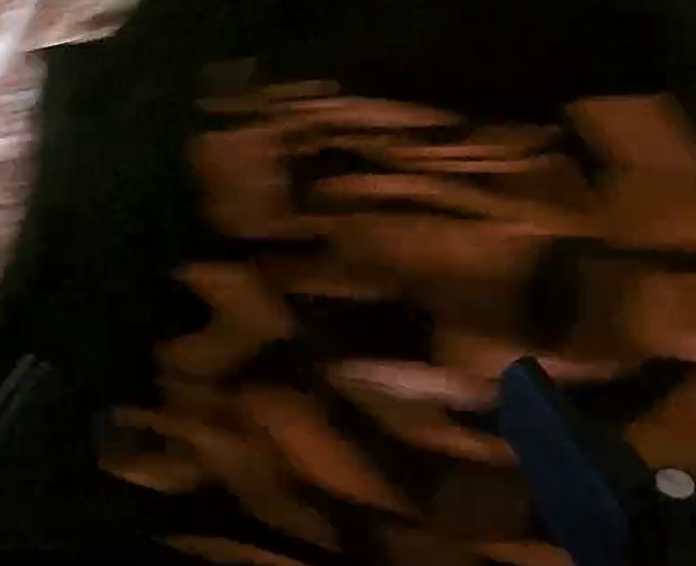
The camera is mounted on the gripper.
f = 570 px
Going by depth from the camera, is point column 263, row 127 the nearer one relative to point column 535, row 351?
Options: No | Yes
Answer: No
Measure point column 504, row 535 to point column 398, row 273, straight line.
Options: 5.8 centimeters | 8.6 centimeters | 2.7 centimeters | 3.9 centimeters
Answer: 8.6 centimeters
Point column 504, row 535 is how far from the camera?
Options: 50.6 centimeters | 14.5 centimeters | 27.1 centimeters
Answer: 14.5 centimeters
